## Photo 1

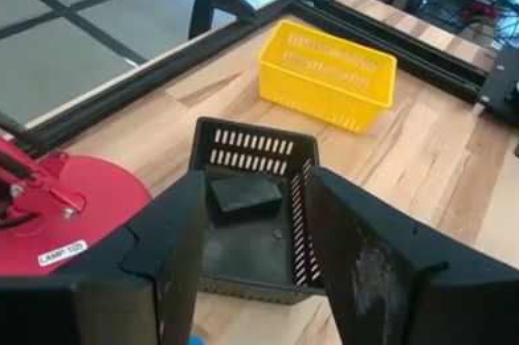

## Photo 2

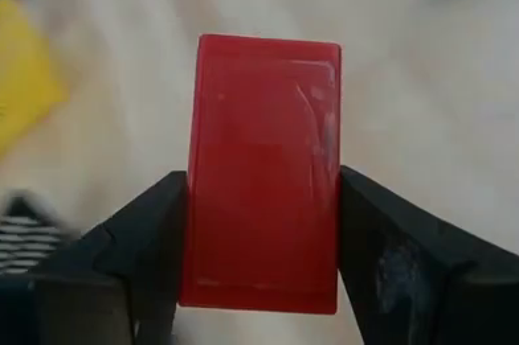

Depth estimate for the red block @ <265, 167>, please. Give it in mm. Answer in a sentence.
As far as I can tell, the red block @ <265, 167> is 97mm from the camera.
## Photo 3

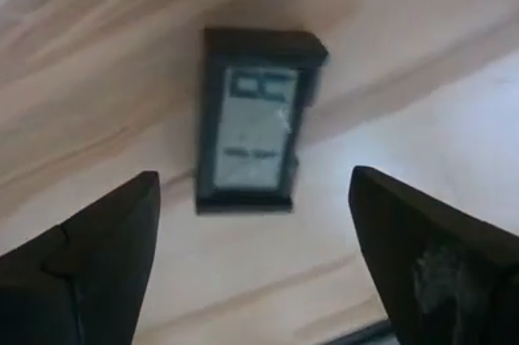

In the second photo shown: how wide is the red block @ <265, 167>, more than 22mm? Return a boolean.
true
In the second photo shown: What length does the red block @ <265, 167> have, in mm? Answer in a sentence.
Based on the photo, the length of the red block @ <265, 167> is estimated at 61mm.
